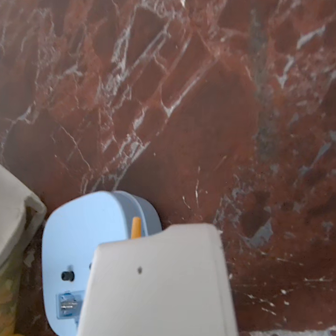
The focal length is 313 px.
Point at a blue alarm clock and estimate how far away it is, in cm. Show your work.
Position in the image: (83, 242)
Edge pixels: (44, 301), (129, 193)
Apparent span = sqrt((129 - 44)^2 + (301 - 193)^2) = 137 px
Physical span: about 10.0 cm
Distance from the camera = focal length * physical span / apparent span = 313 * 10.0 / 137 = 22.8 cm
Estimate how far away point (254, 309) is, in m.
0.174
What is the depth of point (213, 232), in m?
0.094
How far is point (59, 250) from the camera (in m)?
0.224
